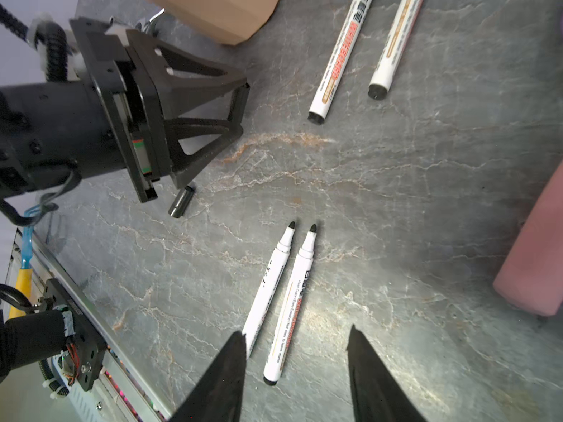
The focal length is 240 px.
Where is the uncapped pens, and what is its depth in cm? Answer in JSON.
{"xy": [292, 297], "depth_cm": 18.9}
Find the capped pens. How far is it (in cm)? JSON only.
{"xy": [339, 56], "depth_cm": 18.4}
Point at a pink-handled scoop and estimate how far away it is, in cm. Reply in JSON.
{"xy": [562, 208], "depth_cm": 11.2}
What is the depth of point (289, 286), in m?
0.192
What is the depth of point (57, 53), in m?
0.142
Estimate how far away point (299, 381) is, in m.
0.194
